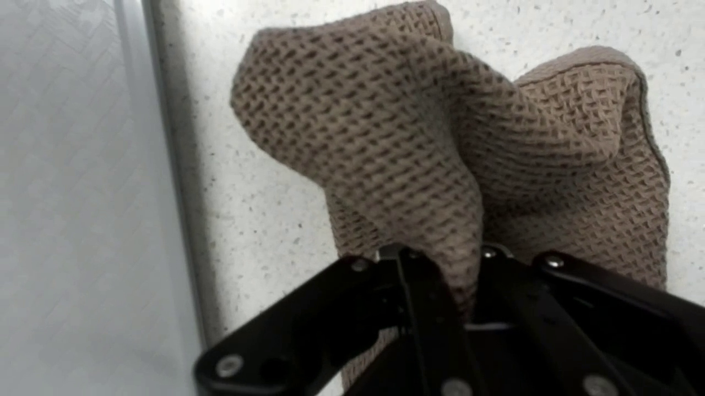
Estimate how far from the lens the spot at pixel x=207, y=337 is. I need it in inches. 7.7 inches
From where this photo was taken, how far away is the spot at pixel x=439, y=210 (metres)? 0.119 metres
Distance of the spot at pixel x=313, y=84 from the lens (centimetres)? 11.4 centimetres
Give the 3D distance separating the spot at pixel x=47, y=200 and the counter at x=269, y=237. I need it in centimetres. 10.3 centimetres
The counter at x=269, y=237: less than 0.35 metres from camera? yes
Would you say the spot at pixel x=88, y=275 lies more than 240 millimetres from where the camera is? no
